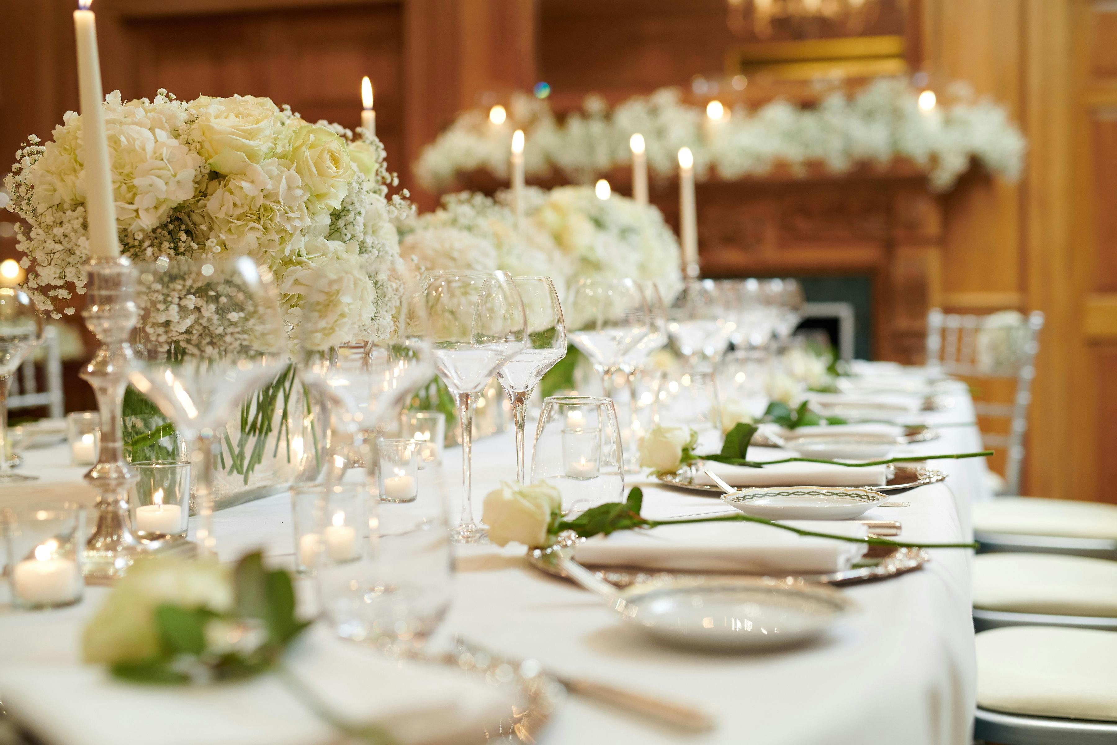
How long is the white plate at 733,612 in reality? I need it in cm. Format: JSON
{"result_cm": 16}
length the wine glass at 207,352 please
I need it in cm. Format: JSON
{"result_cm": 22}
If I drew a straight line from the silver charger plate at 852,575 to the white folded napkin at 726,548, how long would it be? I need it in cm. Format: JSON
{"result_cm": 10}
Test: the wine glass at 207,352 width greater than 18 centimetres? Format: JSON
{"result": false}
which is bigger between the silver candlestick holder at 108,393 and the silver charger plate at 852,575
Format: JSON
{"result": "silver charger plate"}
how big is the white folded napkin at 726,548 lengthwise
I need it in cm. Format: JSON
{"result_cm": 22}
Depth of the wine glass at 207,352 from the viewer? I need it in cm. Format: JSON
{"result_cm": 124}
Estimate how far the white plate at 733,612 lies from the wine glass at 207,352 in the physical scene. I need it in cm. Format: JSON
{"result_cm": 44}
